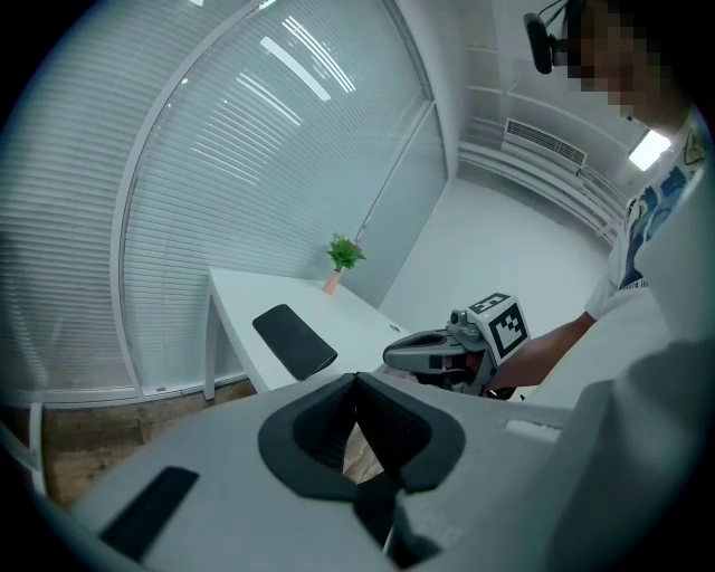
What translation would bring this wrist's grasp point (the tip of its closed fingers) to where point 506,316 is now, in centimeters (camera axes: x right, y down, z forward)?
(17.2, -1.6, 5.4)

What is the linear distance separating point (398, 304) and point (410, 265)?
1.758 feet

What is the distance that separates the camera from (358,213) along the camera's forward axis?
40.66 inches

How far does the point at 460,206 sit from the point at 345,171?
190.9 cm

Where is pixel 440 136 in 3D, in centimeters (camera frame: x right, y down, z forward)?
(85.5, -154.8, 130.2)

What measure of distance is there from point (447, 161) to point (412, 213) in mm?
899

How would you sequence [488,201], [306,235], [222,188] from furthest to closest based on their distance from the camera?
1. [488,201]
2. [306,235]
3. [222,188]

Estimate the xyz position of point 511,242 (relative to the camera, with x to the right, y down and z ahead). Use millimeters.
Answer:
(1969, -554, 1698)

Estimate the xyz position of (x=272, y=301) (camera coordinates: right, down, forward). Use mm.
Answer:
(-303, 54, 555)

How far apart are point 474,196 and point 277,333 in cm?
269.9

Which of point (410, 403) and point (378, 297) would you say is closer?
point (410, 403)

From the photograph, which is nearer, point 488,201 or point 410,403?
point 410,403

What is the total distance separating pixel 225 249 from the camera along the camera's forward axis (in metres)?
0.55

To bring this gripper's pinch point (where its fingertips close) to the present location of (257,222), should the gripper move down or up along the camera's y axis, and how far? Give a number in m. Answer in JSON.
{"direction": "up", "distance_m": 0.310}

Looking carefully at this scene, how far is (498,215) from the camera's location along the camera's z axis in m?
1.76

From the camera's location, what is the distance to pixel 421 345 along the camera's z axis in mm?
218

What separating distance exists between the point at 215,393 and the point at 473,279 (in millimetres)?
2642

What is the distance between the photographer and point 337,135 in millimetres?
636

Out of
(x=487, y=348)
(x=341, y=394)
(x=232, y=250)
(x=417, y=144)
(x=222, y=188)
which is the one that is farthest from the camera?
(x=417, y=144)

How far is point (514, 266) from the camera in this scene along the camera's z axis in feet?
5.50

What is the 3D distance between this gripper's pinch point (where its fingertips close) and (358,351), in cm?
44.8

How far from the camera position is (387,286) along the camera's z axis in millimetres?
2081

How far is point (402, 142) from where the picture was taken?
969 mm

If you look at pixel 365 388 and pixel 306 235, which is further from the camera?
pixel 306 235

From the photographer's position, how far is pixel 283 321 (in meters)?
0.42

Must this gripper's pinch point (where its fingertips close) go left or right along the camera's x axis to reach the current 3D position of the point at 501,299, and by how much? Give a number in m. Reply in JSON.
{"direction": "right", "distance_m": 0.181}

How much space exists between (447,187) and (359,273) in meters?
1.88
